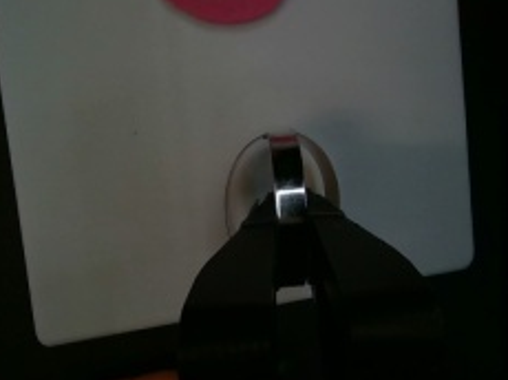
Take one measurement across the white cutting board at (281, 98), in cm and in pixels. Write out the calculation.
Actual size: about 25.0 cm
Edges: (7, 117), (461, 86)
Size in the image = sqrt((461 - 7)^2 + (117 - 86)^2) = 455 px
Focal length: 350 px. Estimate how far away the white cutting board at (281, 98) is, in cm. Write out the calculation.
Distance from the camera = focal length * actual size / size in the image = 350 * 25.0 / 455 = 19.2 cm
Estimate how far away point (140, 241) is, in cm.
19.0
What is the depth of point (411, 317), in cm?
7.2
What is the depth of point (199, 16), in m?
0.18
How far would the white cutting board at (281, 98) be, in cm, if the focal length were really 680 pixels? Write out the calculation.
Distance from the camera = focal length * actual size / size in the image = 680 * 25.0 / 455 = 37.4 cm
